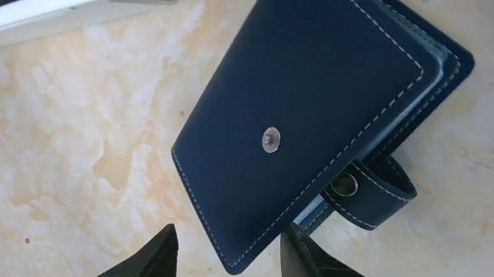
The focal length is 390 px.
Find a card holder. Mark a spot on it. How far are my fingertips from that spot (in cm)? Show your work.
Where the fingertips would meet: at (231, 231), depth ≈ 14.9 cm
Card holder: at (338, 71), depth ≈ 11.9 cm
Forward = object depth - fingertip depth = 11.9 - 14.9 = -3.0 cm
Right of the fingertips ≈ 3.3 cm
Down from the fingertips ≈ -5.2 cm
Straight-line distance = √(forward² + right² + down²) = √((-3.0)² + 3.3² + (-5.2)²) = 6.9 cm
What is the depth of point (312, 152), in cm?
12.5
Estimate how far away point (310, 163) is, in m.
0.125
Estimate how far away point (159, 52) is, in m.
0.197
